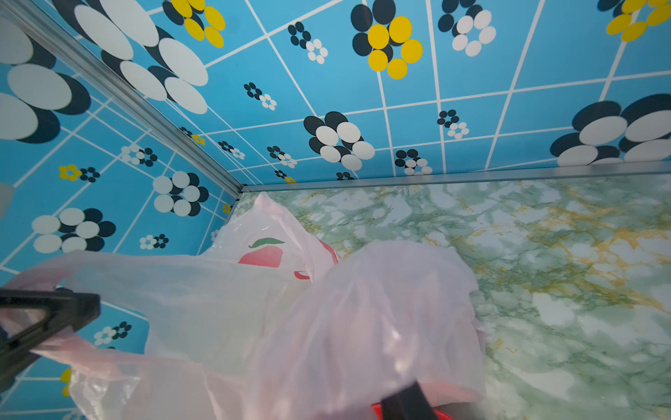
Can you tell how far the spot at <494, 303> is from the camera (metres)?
roughly 0.369m

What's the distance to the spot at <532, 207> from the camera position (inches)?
roughly 16.6in

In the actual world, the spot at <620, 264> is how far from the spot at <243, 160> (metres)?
roughly 0.823m

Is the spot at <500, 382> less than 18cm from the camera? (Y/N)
N

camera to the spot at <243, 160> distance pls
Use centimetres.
roughly 70.1cm

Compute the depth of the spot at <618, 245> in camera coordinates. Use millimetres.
roughly 350mm

